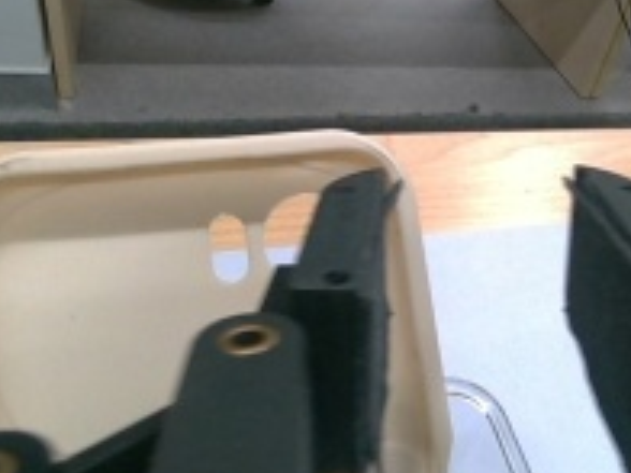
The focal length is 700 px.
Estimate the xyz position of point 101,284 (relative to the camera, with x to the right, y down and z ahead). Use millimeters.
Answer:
(-33, 7, 117)

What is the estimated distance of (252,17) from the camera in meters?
1.715

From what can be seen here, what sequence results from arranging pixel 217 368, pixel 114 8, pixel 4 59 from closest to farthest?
pixel 217 368 < pixel 4 59 < pixel 114 8

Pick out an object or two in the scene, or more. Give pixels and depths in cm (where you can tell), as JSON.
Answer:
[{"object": "clear plastic stand", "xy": [500, 445]}, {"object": "cream phone case", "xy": [98, 300], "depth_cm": 11.6}]

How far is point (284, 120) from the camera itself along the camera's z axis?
1419 mm

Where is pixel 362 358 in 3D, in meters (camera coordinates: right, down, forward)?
(0.006, 0.014, 0.081)

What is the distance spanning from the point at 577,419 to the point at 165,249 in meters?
0.163

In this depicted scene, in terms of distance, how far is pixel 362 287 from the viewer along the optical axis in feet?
0.265

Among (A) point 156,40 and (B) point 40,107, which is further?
(A) point 156,40

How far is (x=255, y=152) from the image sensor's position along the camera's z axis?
0.388 ft

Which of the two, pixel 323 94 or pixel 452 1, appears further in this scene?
pixel 452 1

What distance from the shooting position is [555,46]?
1722 millimetres

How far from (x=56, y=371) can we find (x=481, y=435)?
0.479ft

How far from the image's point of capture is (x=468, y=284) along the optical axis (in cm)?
26.5

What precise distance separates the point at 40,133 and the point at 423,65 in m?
0.843

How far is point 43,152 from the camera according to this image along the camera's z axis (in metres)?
0.110

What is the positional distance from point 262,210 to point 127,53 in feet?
4.987

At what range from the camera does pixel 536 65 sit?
1.697 meters
